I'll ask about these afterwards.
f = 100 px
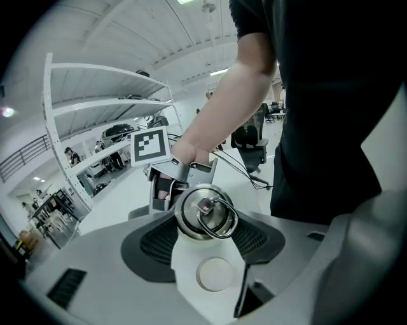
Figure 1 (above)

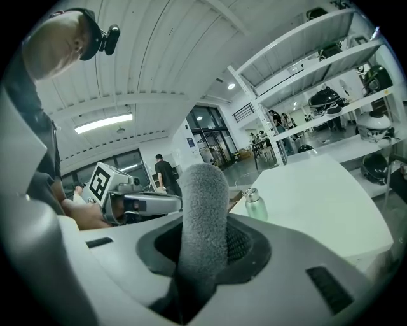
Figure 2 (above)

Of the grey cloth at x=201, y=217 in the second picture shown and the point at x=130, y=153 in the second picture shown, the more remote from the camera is the point at x=130, y=153 in the second picture shown.
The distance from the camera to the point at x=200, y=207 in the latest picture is 68 mm.
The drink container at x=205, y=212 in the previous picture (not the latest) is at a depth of 89 mm.
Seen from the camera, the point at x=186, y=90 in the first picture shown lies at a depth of 4327 mm.
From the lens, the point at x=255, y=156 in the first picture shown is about 940 mm away.
